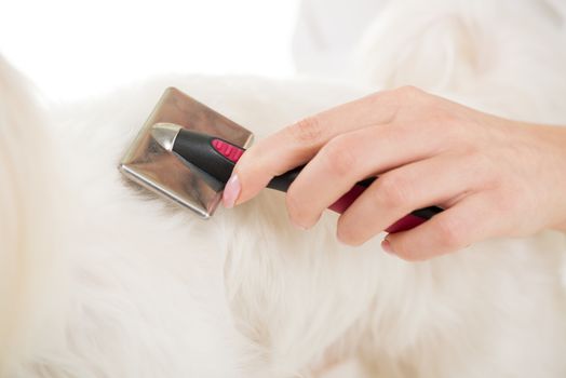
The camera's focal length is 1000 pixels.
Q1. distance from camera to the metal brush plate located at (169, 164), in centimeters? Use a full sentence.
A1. In camera coordinates, the metal brush plate located at (169, 164) has a depth of 48.2 centimeters.

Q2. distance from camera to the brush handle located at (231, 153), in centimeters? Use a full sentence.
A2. In camera coordinates, the brush handle located at (231, 153) has a depth of 47.1 centimeters.

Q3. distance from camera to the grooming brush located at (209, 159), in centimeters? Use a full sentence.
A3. In camera coordinates, the grooming brush located at (209, 159) has a depth of 47.0 centimeters.

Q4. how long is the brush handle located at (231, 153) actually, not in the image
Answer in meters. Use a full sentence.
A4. In the real world, the longest dimension of the brush handle located at (231, 153) is about 0.124 meters.

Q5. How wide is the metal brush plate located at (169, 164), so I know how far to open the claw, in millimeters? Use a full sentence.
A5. The physical width of the metal brush plate located at (169, 164) comes out to 54 millimeters.

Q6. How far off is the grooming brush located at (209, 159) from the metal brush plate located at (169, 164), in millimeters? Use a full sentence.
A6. The 3D distance between the metal brush plate located at (169, 164) and the grooming brush located at (209, 159) comes to 24 millimeters.

